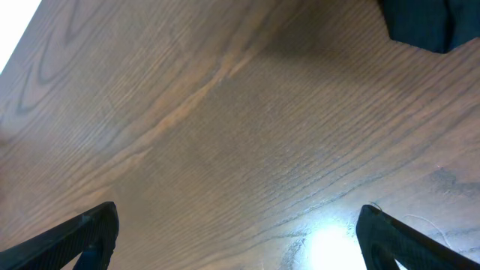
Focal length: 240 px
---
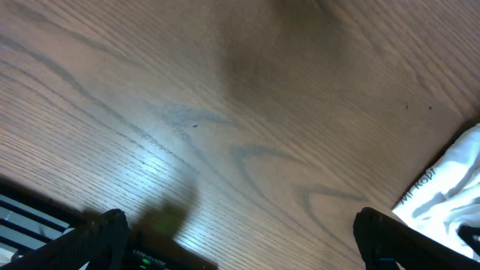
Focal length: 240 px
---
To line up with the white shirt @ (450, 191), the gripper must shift right.
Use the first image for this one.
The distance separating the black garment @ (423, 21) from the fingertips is 20.7 centimeters.
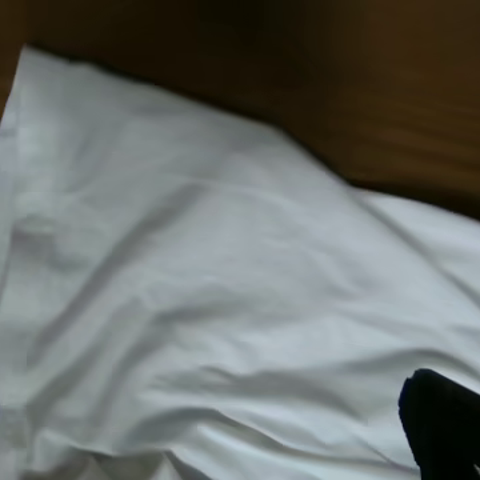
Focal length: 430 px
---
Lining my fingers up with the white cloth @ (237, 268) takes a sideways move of 2.1 centimeters to the right.
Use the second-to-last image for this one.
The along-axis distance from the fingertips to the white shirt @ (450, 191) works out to 21.4 centimeters.
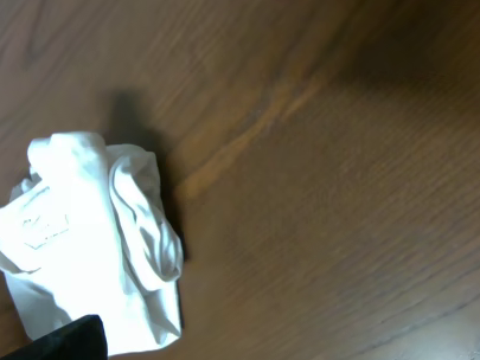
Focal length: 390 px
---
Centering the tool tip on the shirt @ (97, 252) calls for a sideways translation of 14.0 centimeters to the left.
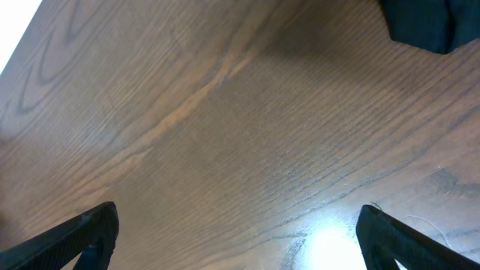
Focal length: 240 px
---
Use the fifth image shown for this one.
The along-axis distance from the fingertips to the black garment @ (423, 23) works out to 13.3 centimeters.
